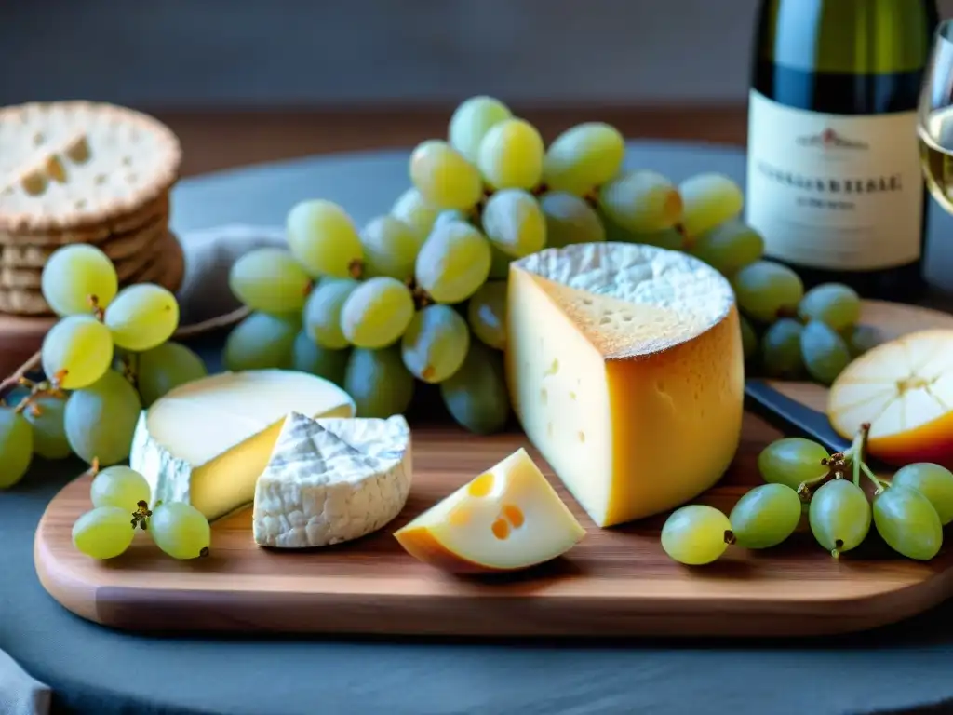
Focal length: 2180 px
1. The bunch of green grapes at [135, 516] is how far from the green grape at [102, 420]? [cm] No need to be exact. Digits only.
6
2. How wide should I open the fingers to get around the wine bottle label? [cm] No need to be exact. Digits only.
8
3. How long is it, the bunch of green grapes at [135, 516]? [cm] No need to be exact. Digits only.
4
